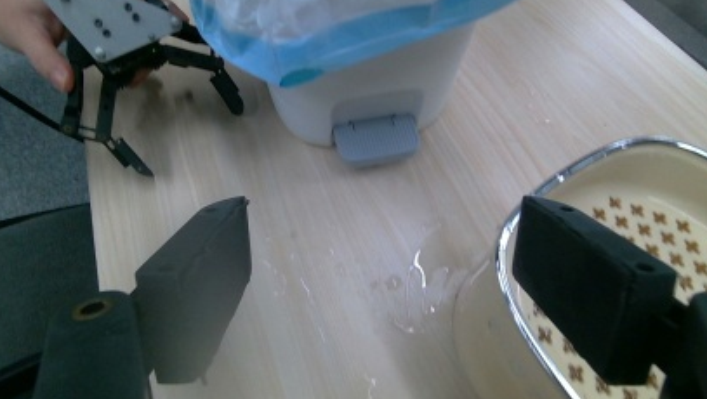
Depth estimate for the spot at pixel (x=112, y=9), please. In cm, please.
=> 24.3
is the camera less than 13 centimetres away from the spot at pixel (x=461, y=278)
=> Nope.
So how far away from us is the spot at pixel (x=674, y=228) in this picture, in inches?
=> 7.8
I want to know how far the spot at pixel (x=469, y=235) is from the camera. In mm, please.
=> 305
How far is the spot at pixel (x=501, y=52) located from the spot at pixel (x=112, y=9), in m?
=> 0.356
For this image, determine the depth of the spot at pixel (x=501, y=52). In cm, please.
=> 40.2
